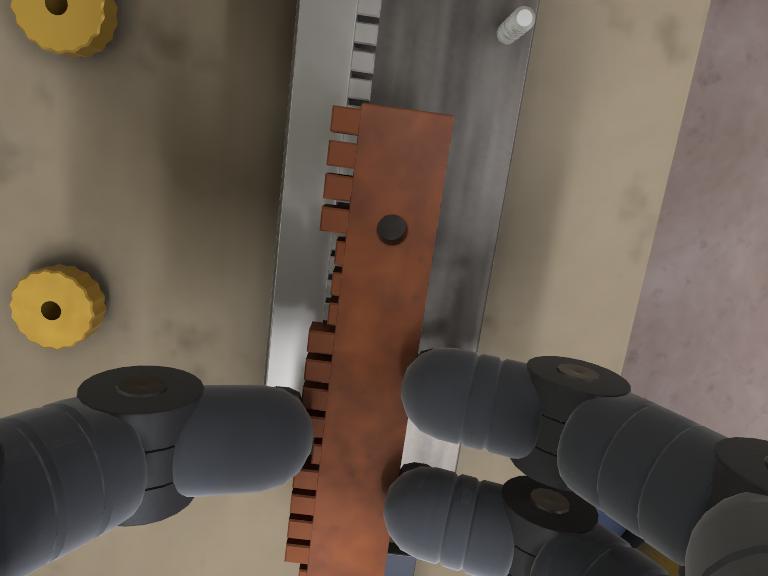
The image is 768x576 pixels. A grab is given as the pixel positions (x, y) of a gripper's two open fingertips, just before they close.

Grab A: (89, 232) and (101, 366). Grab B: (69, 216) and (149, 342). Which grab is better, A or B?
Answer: A

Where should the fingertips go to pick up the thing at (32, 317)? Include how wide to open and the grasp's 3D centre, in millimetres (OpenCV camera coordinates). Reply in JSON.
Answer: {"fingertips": [[28, 236], [107, 362]], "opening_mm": 51, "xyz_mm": [-111, 5, 201]}

